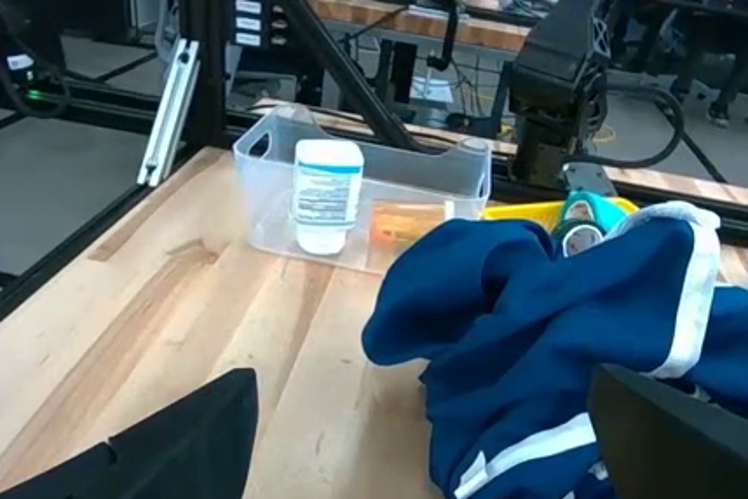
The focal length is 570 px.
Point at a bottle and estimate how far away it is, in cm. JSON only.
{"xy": [326, 157], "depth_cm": 41.5}
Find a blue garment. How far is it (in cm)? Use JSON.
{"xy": [516, 314], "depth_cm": 22.3}
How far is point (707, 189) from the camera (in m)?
0.677
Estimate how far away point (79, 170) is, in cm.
224.8
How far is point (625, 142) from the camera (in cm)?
303.2
